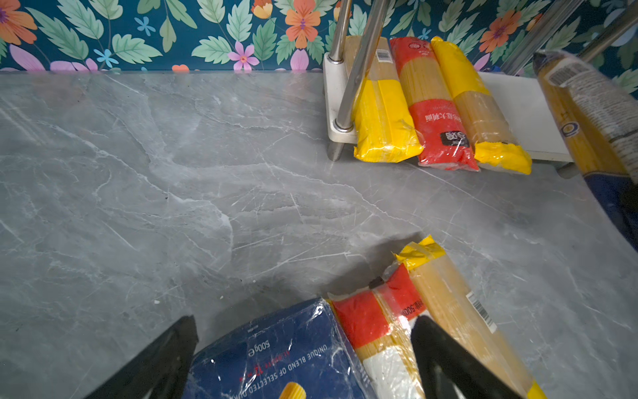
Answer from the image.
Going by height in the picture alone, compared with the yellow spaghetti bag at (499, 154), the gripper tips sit lower.
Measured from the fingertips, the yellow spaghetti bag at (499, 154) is 0.345 m away.
